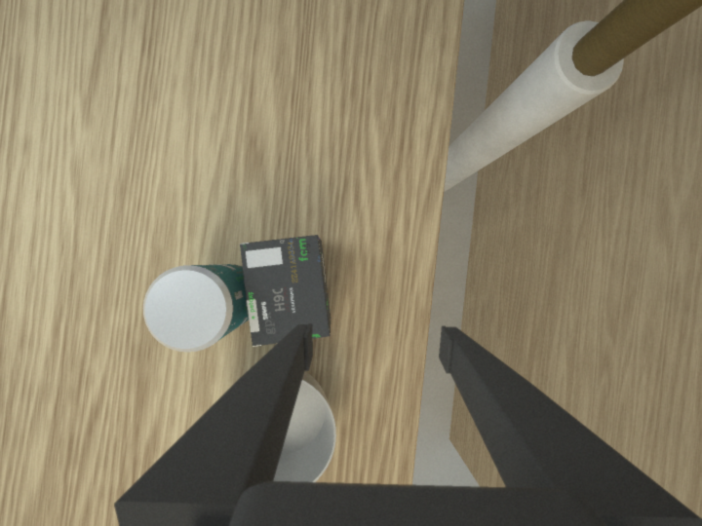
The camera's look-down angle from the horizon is 87°.
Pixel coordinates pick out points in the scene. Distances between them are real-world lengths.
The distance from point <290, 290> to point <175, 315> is 10 centimetres.
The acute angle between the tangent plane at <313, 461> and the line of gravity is 12°.
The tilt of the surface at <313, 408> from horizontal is 0°.
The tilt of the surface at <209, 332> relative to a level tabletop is 1°.
